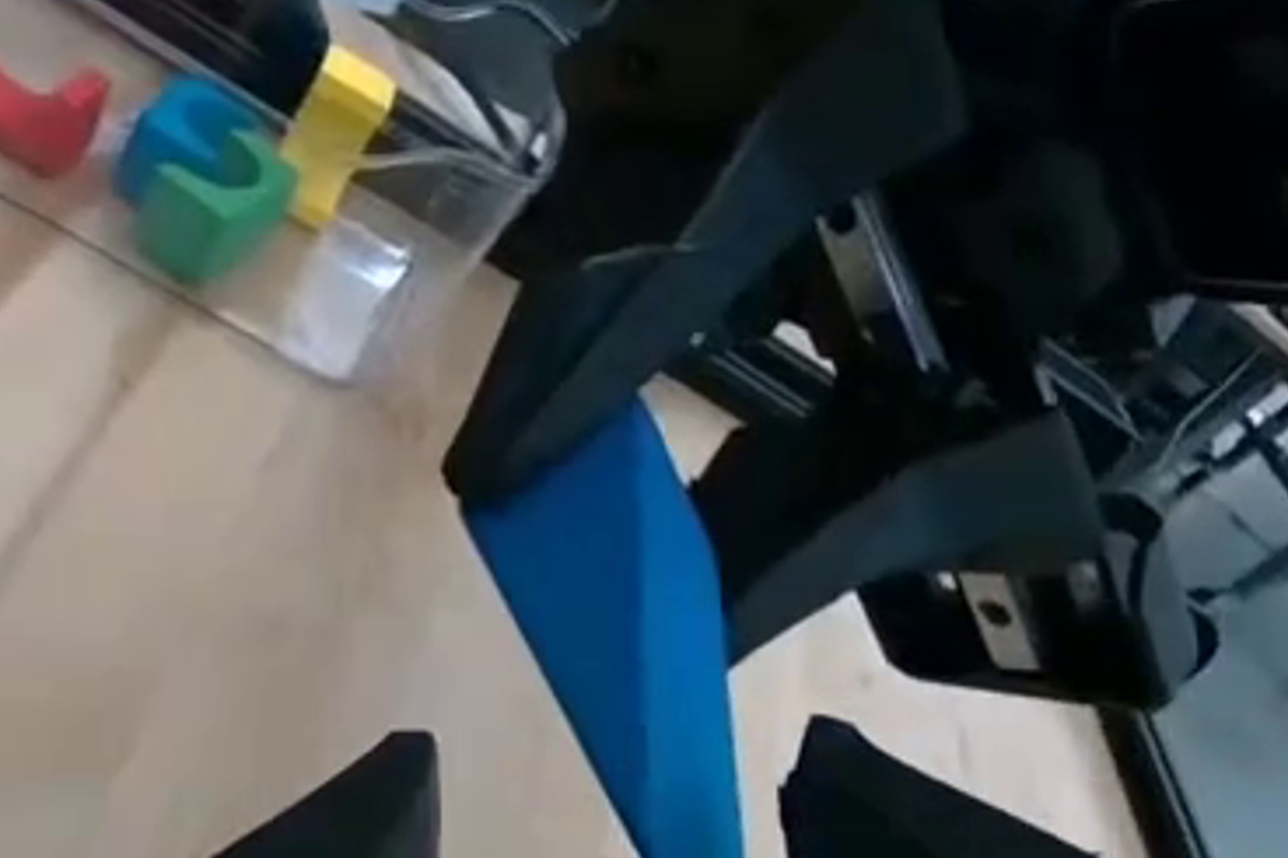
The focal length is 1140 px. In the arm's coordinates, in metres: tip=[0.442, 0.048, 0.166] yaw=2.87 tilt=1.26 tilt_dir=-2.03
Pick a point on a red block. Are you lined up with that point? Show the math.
Red block: pixel (33, 127)
Spot straight below the gripper: (618, 768)
Error right in the picture ≈ -0.124 m
Error up in the picture ≈ 0.329 m
Picture right, in the arm's axes = (cos(yaw), sin(yaw)) = (cos(2.87), sin(2.87)) = (-0.963, 0.268)
Picture up, in the arm's axes = (-sin(yaw), cos(yaw)) = (-0.268, -0.963)
Move = error right × picture right + error up × picture up = -0.124 × (-0.963, 0.268) + 0.329 × (-0.268, -0.963) = (0.031, -0.350) m
Goal = tip + move = (0.442, 0.048) + (0.031, -0.350) = (0.473, -0.302) m
Distance to move = √(0.031² + (-0.350)²) = 0.351 m
Lined up (within 0.02 m)? 0.351 ≥ 0.02, so no
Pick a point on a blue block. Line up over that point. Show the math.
Blue block: pixel (190, 120)
Spot straight below the gripper: (618, 768)
Error right in the picture ≈ -0.076 m
Error up in the picture ≈ 0.328 m
Picture right, in the arm's axes = (cos(yaw), sin(yaw)) = (cos(2.87), sin(2.87)) = (-0.963, 0.268)
Picture up, in the arm's axes = (-sin(yaw), cos(yaw)) = (-0.268, -0.963)
Move = error right × picture right + error up × picture up = -0.076 × (-0.963, 0.268) + 0.328 × (-0.268, -0.963) = (-0.015, -0.336) m
Goal = tip + move = (0.442, 0.048) + (-0.015, -0.336) = (0.427, -0.288) m
Distance to move = √((-0.015)² + (-0.336)²) = 0.336 m
Lined up before the move (within 0.02 m)? 0.336 ≥ 0.02, so no
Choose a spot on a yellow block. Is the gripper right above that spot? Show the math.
Yellow block: pixel (351, 92)
Spot straight below the gripper: (618, 768)
Error right in the picture ≈ -0.029 m
Error up in the picture ≈ 0.374 m
Picture right, in the arm's axes = (cos(yaw), sin(yaw)) = (cos(2.87), sin(2.87)) = (-0.963, 0.268)
Picture up, in the arm's axes = (-sin(yaw), cos(yaw)) = (-0.268, -0.963)
Move = error right × picture right + error up × picture up = -0.029 × (-0.963, 0.268) + 0.374 × (-0.268, -0.963) = (-0.072, -0.368) m
Goal = tip + move = (0.442, 0.048) + (-0.072, -0.368) = (0.370, -0.320) m
Distance to move = √((-0.072)² + (-0.368)²) = 0.375 m
Lined up (within 0.02 m)? 0.375 ≥ 0.02, so no
